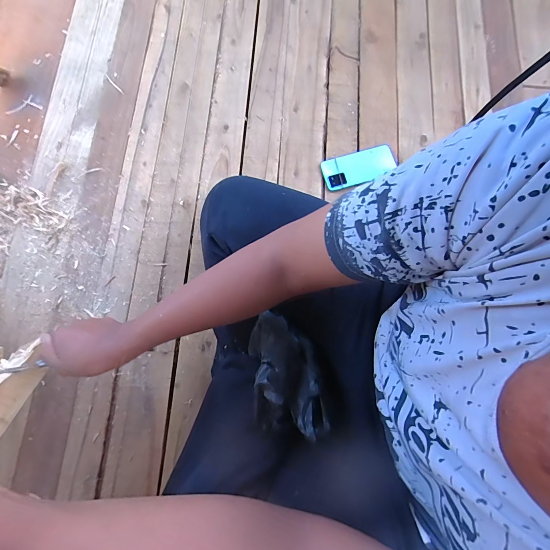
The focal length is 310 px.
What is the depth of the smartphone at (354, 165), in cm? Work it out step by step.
Edge pixels: (323, 178), (394, 158)
True span parallel to the image plane ≈ 16.7 cm
Apparent span = √((394 − 323)² + (178 − 158)²) = 74 px
Distance from the camera = focal length × true span ÷ apparent span = 310 × 16.7 ÷ 74 = 70.0 cm
